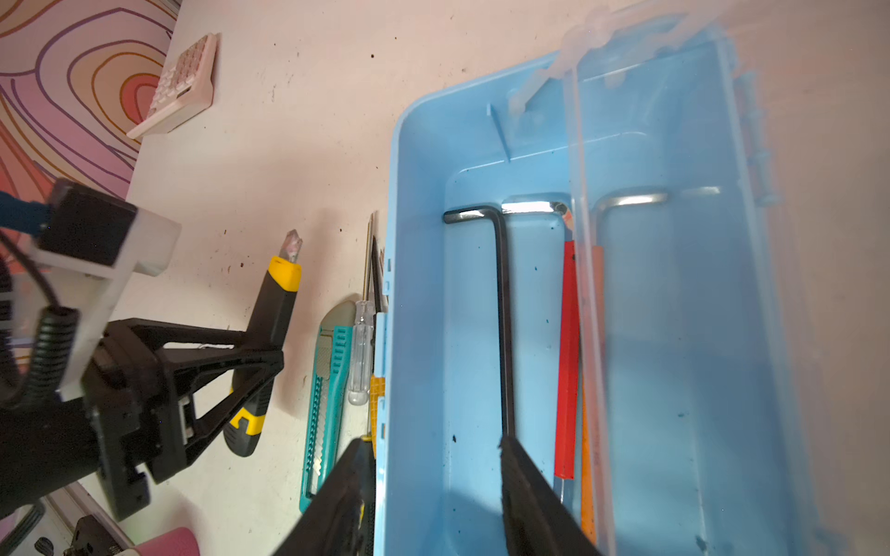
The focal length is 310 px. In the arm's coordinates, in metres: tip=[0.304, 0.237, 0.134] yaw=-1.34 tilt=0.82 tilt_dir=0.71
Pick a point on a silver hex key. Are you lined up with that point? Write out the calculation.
Silver hex key: pixel (529, 207)
Where the gripper would land if lowered straight down: (504, 404)
Gap right in the picture ≈ 0.025 m
Gap up in the picture ≈ 0.120 m
Picture right, in the arm's axes = (cos(yaw), sin(yaw)) = (cos(-1.34), sin(-1.34)) = (0.229, -0.973)
Picture up, in the arm's axes = (-sin(yaw), cos(yaw)) = (0.973, 0.229)
Move = gap right × picture right + gap up × picture up = 0.025 × (0.229, -0.973) + 0.120 × (0.973, 0.229) = (0.122, 0.003) m
Goal = tip + move = (0.304, 0.237) + (0.122, 0.003) = (0.426, 0.240) m
Distance to move = √(0.122² + 0.003²) = 0.122 m
Lined up (within 0.02 m)? 0.122 ≥ 0.02, so no
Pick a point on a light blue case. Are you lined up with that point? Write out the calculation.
Light blue case: pixel (418, 144)
Where the gripper would land if lowered straight down: (504, 404)
Gap right in the picture ≈ -0.034 m
Gap up in the picture ≈ 0.150 m
Picture right, in the arm's axes = (cos(yaw), sin(yaw)) = (cos(-1.34), sin(-1.34)) = (0.229, -0.973)
Picture up, in the arm's axes = (-sin(yaw), cos(yaw)) = (0.973, 0.229)
Move = gap right × picture right + gap up × picture up = -0.034 × (0.229, -0.973) + 0.150 × (0.973, 0.229) = (0.138, 0.067) m
Goal = tip + move = (0.304, 0.237) + (0.138, 0.067) = (0.442, 0.304) m
Distance to move = √(0.138² + 0.067²) = 0.153 m
Lined up (within 0.02 m)? 0.153 ≥ 0.02, so no
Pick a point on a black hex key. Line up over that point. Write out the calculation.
Black hex key: pixel (504, 313)
Where the gripper would land if lowered straight down: (504, 404)
Gap right in the picture ≈ 0.003 m
Gap up in the picture ≈ 0.054 m
Picture right, in the arm's axes = (cos(yaw), sin(yaw)) = (cos(-1.34), sin(-1.34)) = (0.229, -0.973)
Picture up, in the arm's axes = (-sin(yaw), cos(yaw)) = (0.973, 0.229)
Move = gap right × picture right + gap up × picture up = 0.003 × (0.229, -0.973) + 0.054 × (0.973, 0.229) = (0.053, 0.009) m
Goal = tip + move = (0.304, 0.237) + (0.053, 0.009) = (0.357, 0.246) m
Distance to move = √(0.053² + 0.009²) = 0.054 m
Already lined up (within 0.02 m)? 0.054 ≥ 0.02, so no
